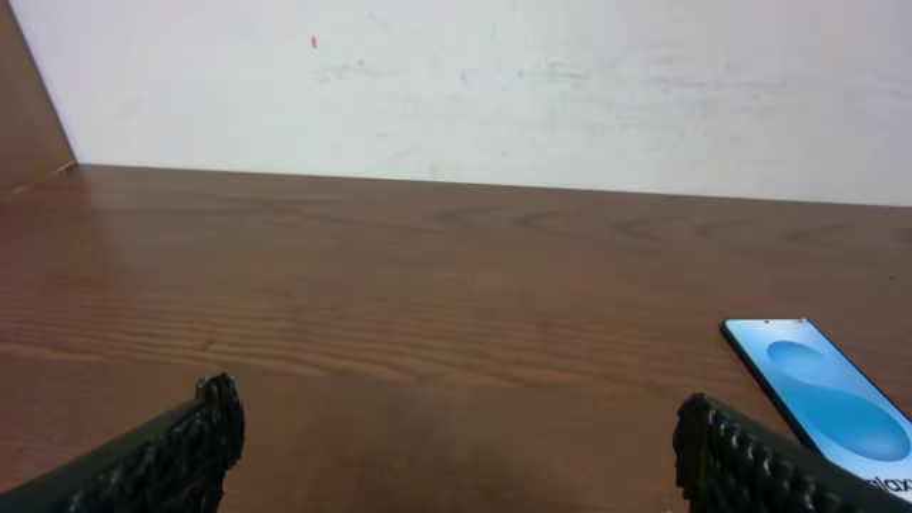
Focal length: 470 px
Checking alignment with the phone: does the arm go left or right?
right
Is the phone higher or lower than the gripper's aim point in the wrist camera, and by what distance in centimeters?
14.8 centimetres down
The phone — depth in centimeters?
29.0 centimetres
